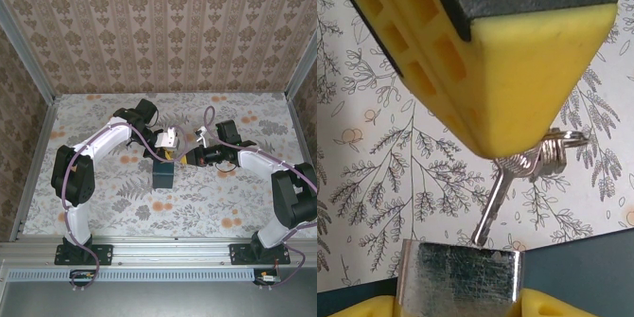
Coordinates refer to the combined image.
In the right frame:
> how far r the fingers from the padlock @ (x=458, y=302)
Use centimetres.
1.1 cm
